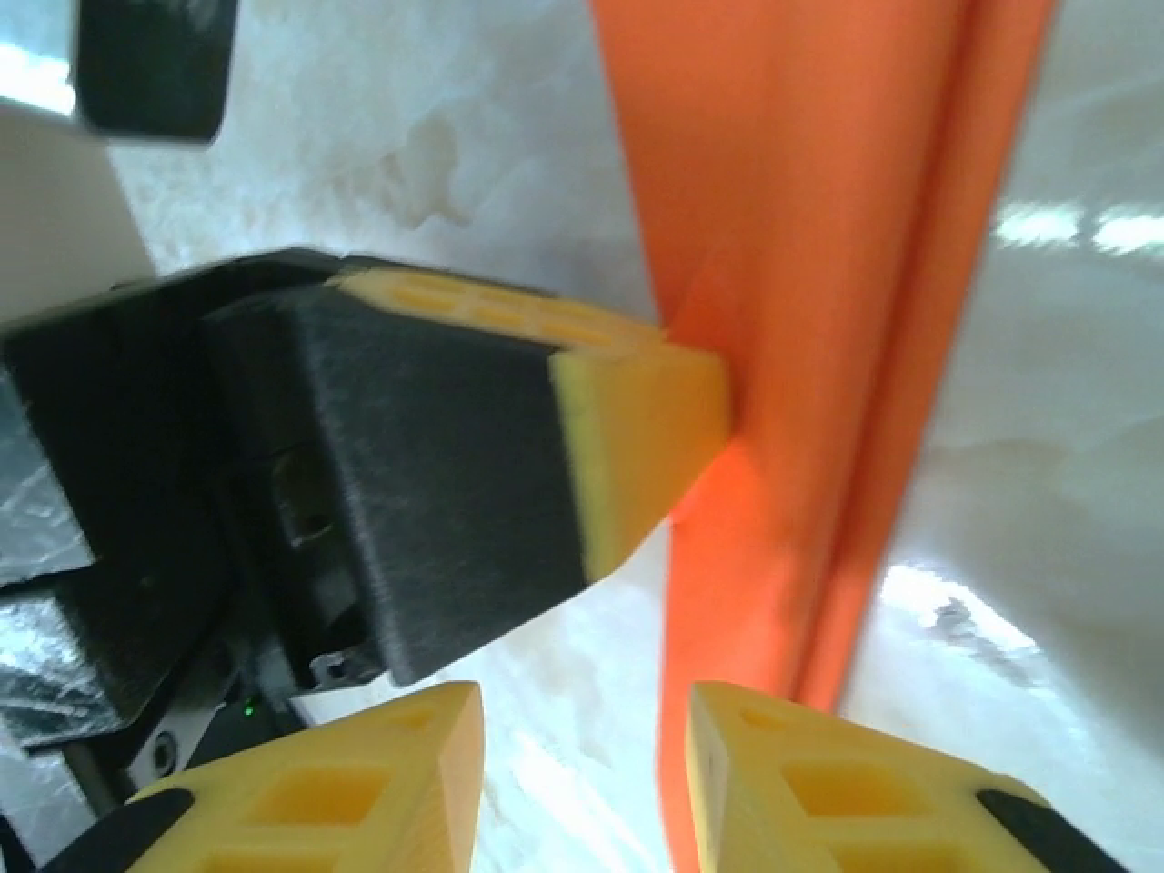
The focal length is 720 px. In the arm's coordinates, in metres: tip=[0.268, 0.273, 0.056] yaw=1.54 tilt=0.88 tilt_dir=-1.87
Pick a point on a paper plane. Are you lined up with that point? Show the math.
Paper plane: pixel (819, 328)
Going straight down, the gripper lands at: (782, 611)
Error right in the image: about 0.004 m
Error up in the image: about 0.047 m
Image right, in the arm's axes = (cos(yaw), sin(yaw)) = (cos(1.54), sin(1.54)) = (0.031, 1.000)
Image up, in the arm's axes = (-sin(yaw), cos(yaw)) = (-1.000, 0.031)
Move = error right * image right + error up * image up = 0.004 * (0.031, 1.000) + 0.047 * (-1.000, 0.031) = (-0.047, 0.005) m
Goal = tip + move = (0.268, 0.273) + (-0.047, 0.005) = (0.221, 0.278) m
Distance to move = sqrt((-0.047)^2 + 0.005^2) = 0.047 m
Lined up (within 0.02 m)? 0.047 >= 0.02, so no
